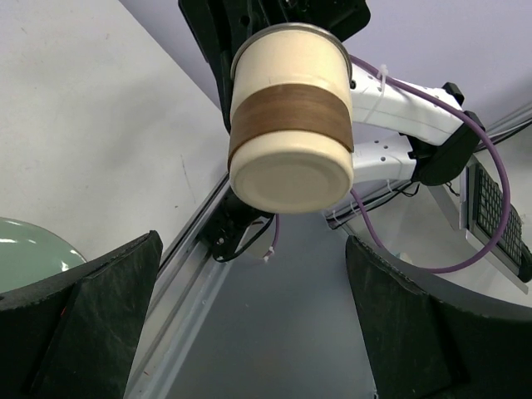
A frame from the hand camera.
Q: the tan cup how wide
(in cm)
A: About 6.1 cm.
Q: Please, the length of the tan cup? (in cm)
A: around 10.3 cm
